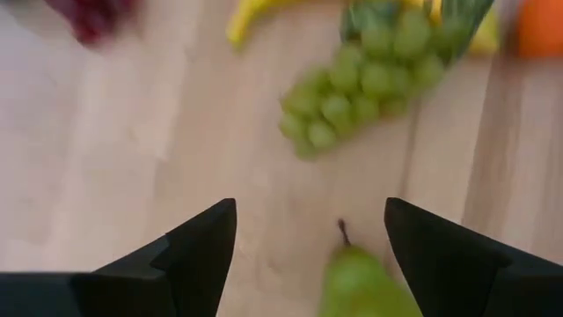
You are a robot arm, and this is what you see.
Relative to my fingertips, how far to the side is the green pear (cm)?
right: 3.6
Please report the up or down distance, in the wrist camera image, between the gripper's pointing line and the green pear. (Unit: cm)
down: 7.5
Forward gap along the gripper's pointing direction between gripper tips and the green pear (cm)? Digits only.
3.4
